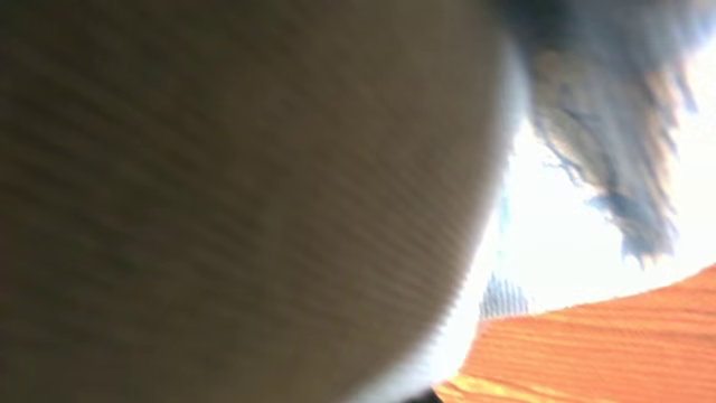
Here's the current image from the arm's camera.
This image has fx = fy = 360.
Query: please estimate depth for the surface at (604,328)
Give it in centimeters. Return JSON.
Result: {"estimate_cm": 22.7}
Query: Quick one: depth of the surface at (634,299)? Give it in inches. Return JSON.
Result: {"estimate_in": 8.8}
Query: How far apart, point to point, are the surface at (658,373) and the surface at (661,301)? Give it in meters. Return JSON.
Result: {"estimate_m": 0.058}
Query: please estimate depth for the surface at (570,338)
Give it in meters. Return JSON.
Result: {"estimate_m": 0.225}
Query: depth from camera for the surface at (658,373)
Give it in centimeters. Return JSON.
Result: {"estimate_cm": 24.5}
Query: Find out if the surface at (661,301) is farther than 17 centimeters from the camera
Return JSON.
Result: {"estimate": true}
